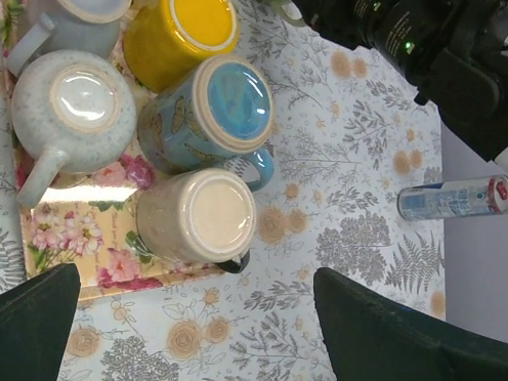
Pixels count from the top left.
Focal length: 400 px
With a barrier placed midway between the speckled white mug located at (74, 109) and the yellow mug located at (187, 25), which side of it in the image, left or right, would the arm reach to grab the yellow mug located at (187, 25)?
Right
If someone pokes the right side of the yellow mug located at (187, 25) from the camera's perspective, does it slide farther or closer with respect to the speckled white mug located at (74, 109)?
Closer
